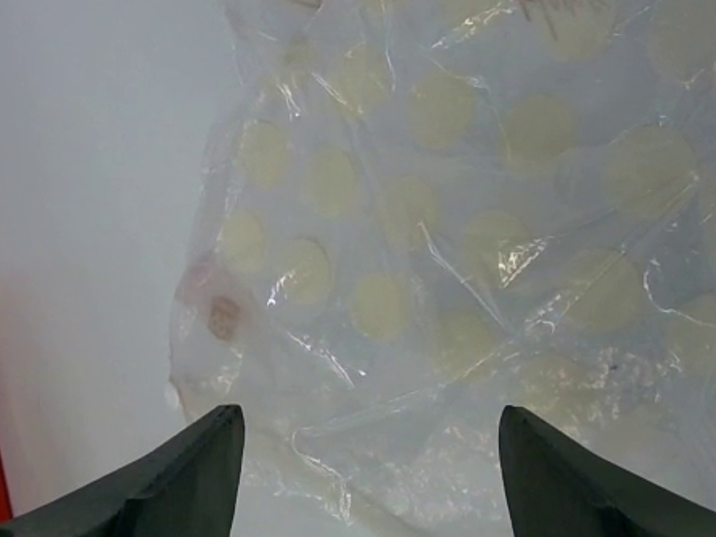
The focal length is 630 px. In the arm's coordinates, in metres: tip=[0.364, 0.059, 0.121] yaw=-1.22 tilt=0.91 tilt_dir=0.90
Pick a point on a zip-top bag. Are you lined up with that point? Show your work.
Zip-top bag: at (499, 237)
Spot straight below the gripper: (532, 359)
Error right in the picture ≈ -0.013 m
Error up in the picture ≈ 0.046 m
Picture right, in the arm's axes = (cos(yaw), sin(yaw)) = (cos(-1.22), sin(-1.22)) = (0.344, -0.939)
Picture up, in the arm's axes = (-sin(yaw), cos(yaw)) = (0.939, 0.344)
Move = error right · picture right + error up · picture up = -0.013 · (0.344, -0.939) + 0.046 · (0.939, 0.344) = (0.039, 0.028) m
Target = tip + move = (0.364, 0.059) + (0.039, 0.028) = (0.403, 0.087) m
Distance to move = √(0.039² + 0.028²) = 0.048 m
Lined up (within 0.02 m)? 0.048 ≥ 0.02, so no
